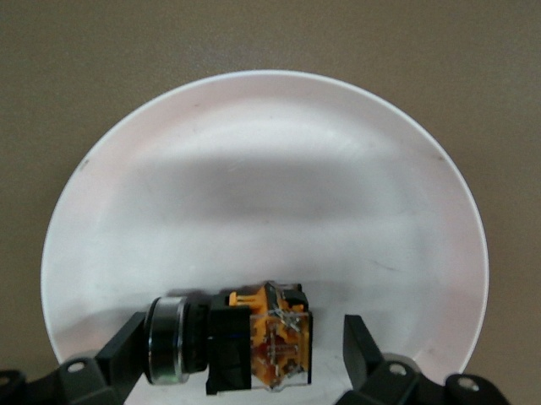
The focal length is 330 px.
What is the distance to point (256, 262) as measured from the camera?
0.15 metres

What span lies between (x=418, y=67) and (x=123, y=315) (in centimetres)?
17.3

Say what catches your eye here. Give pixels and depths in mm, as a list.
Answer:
- pale pink plate [254,185]: 144 mm
- orange switch [254,341]: 129 mm

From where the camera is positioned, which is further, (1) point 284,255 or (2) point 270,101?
(1) point 284,255

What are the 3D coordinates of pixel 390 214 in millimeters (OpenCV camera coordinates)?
(54, 5, 149)

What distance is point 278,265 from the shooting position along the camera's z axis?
15.3 centimetres

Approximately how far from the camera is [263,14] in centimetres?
13.3

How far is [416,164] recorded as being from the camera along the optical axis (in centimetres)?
13.6

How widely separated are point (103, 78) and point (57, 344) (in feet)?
0.37

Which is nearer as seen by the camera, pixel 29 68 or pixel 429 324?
pixel 29 68

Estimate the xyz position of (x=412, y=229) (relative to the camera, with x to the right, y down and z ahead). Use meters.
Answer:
(0.064, 0.012, 0.149)

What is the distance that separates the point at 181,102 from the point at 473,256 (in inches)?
5.34

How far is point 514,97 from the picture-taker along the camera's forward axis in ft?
0.47

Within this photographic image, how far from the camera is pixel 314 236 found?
0.15 m

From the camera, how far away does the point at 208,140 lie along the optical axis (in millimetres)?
138

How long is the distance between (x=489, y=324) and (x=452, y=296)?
0.125ft

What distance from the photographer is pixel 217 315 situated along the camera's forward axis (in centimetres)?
12.9

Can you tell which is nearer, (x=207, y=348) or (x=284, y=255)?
(x=207, y=348)
